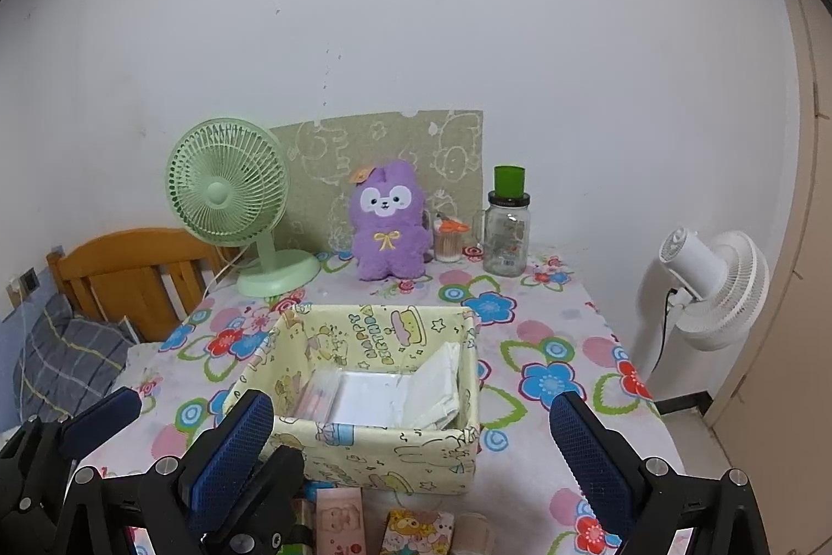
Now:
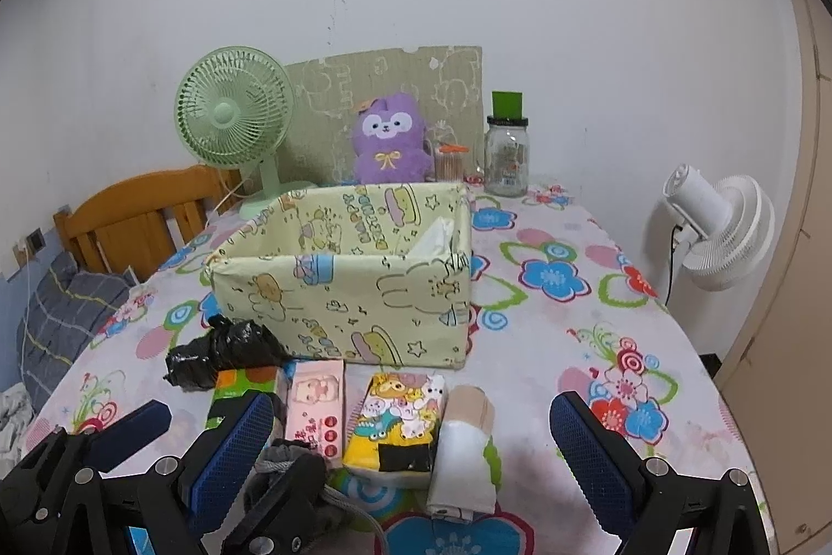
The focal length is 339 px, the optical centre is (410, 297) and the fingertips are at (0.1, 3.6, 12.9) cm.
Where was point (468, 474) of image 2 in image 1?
out of view
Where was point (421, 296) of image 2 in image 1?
[434, 457]
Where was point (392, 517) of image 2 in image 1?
out of view
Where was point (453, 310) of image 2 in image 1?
[461, 465]
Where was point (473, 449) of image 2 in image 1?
out of view
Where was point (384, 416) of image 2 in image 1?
[404, 551]
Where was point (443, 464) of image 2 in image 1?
out of view
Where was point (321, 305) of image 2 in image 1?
[341, 457]
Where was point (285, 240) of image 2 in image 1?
[292, 356]
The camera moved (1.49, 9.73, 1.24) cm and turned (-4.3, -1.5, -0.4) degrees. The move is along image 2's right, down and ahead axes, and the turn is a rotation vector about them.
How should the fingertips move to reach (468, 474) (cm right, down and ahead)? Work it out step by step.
Same point in image 1: out of view, so can't triangulate
Estimated depth ~ 16.9 cm
Right of the camera ~ 3.2 cm
Down from the camera ~ 9.9 cm
From the fingertips = (right, down, depth) - fingertips = (3.2, 9.9, 16.9) - (0.1, 3.6, 12.9) = (3.1, 6.3, 4.0) cm
Between the fingers? no
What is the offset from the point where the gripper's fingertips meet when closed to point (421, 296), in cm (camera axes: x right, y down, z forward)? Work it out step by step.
Same point in image 1: (434, 457)
Lens distortion: too large to triangulate
Estimated depth ~ 21.5 cm
Right of the camera = (x - centre x) * depth / focal length = (421 - 410) * 21.5 / 339 = 0.7 cm
Down from the camera = (y - centre y) * depth / focal length = (296 - 297) * 21.5 / 339 = -0.1 cm
From the fingertips = (right, down, depth) - fingertips = (0.7, -0.1, 21.5) - (0.1, 3.6, 12.9) = (0.6, -3.7, 8.6) cm
Between the fingers? no
